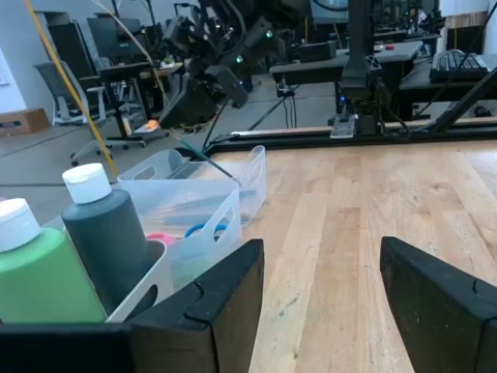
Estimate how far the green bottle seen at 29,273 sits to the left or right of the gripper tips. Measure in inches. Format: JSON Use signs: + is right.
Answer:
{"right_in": -6.3}
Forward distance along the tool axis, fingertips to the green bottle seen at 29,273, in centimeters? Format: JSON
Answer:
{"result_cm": 6.7}
